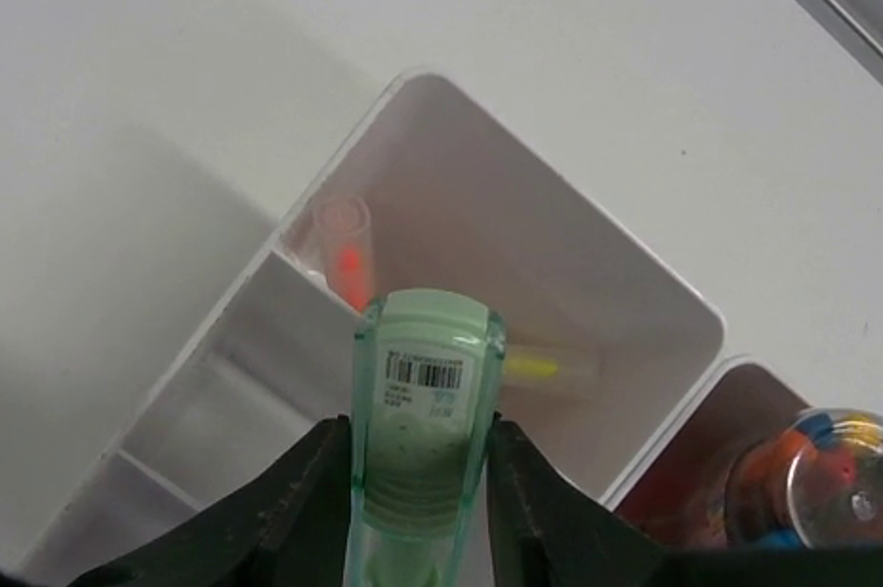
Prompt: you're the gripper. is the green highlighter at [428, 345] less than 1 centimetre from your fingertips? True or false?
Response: False.

